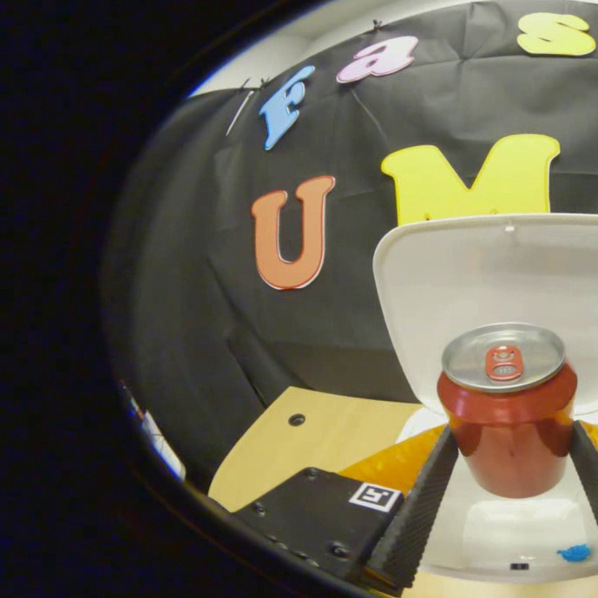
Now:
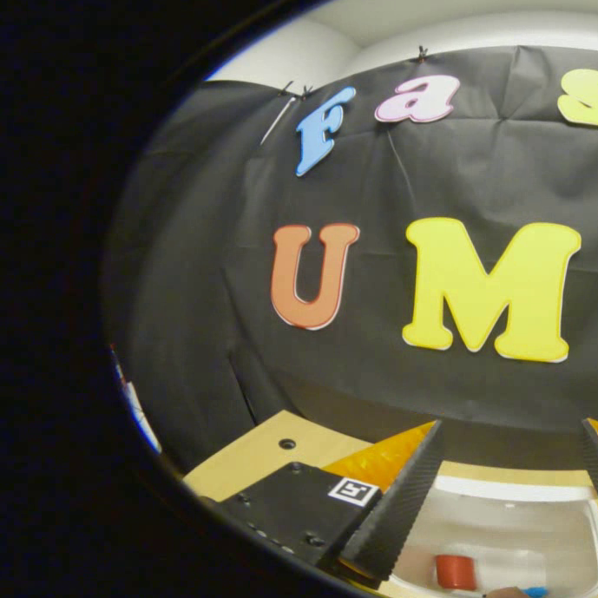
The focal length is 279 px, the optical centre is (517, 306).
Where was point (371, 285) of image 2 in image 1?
[354, 225]
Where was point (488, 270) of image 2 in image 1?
[468, 184]
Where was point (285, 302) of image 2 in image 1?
[270, 268]
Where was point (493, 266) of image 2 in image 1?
[473, 180]
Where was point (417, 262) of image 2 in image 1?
[395, 191]
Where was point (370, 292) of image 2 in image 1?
[353, 233]
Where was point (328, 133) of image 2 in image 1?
[292, 106]
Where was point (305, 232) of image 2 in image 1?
[282, 195]
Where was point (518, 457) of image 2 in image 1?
hidden
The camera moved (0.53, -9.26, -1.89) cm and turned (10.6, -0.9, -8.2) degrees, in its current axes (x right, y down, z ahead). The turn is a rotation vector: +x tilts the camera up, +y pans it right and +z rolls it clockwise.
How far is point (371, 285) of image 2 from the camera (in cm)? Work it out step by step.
In image 1: (354, 225)
Lens distortion: too large to triangulate
Estimated depth ≈ 54.1 cm
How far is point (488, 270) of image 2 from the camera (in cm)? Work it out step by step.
In image 1: (468, 184)
Lens distortion: too large to triangulate
Estimated depth ≈ 52.2 cm
